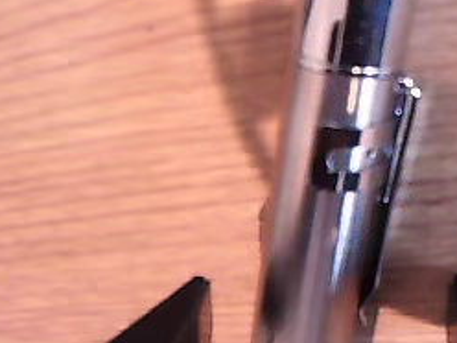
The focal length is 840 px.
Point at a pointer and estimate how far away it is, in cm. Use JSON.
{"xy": [332, 216], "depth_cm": 12.2}
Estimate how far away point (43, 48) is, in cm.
15.3
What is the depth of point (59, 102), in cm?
15.6
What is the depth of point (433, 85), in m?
0.127
